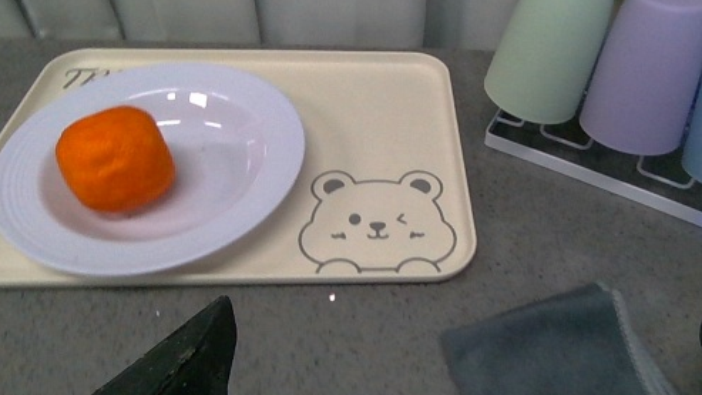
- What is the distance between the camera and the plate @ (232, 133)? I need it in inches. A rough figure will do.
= 19
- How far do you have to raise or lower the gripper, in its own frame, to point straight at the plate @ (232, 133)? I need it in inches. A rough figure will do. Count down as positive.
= 5
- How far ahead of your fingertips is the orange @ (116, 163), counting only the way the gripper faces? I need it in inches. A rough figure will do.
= 10
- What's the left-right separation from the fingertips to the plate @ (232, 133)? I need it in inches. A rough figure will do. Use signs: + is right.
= -6
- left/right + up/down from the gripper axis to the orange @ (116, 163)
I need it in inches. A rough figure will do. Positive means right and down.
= (-8, 4)
